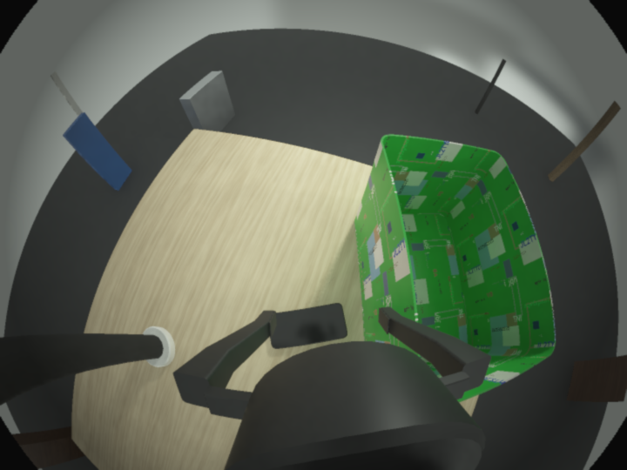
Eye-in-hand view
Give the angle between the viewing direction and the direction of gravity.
23 degrees.
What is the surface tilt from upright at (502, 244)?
0 degrees.
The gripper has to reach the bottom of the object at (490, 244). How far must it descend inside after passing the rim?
232 mm.
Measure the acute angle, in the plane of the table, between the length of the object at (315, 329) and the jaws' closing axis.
9 degrees.
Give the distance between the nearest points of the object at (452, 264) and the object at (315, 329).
32 mm.
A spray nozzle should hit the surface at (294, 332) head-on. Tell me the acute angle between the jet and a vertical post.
0 degrees.
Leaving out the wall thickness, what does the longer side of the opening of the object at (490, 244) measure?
329 mm.
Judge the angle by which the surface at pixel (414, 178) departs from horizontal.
90 degrees.
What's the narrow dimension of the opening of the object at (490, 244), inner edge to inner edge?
235 mm.
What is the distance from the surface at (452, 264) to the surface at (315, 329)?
333 mm.
